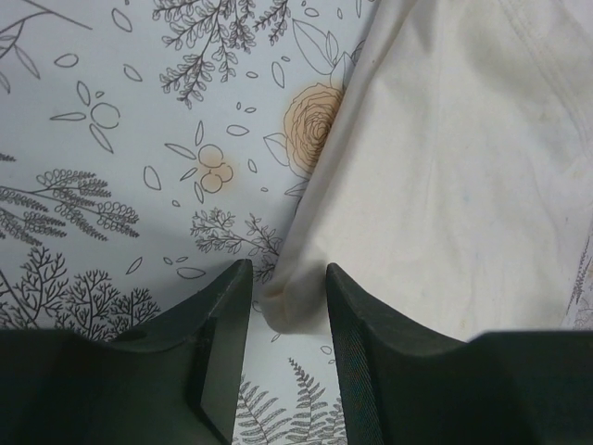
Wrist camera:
Measured from the camera, pixel 70,45 is eleven centimetres away.
Measured from the camera, pixel 109,108 is eleven centimetres away.
Measured from the camera, pixel 385,171 is sixteen centimetres away.
Measured from the camera, pixel 41,226 is eleven centimetres away.
Measured from the camera, pixel 206,191 is fourteen centimetres away.
Measured from the camera, pixel 335,21 is fifteen centimetres away.
The range from the camera to pixel 544,209 is twenty-five centimetres.
The distance separating pixel 385,171 and pixel 206,191 is roughly eight centimetres.
